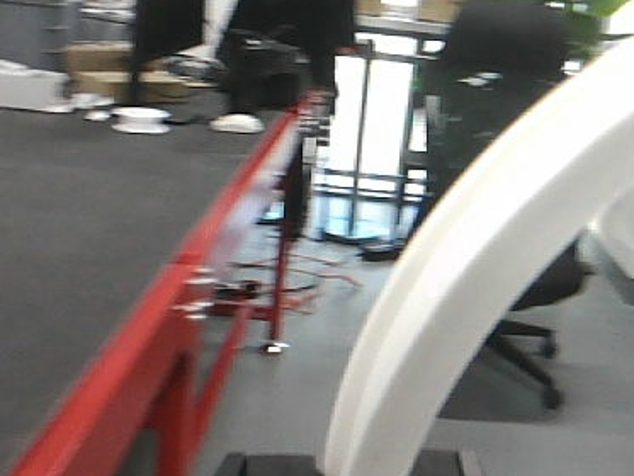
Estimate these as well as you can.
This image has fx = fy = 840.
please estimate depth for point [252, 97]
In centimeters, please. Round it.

214cm

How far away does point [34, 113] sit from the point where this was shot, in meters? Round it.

1.86m

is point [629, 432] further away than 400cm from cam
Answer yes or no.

No

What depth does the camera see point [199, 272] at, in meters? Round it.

1.08m

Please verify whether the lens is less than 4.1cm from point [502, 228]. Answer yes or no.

No

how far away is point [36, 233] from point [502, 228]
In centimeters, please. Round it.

115cm

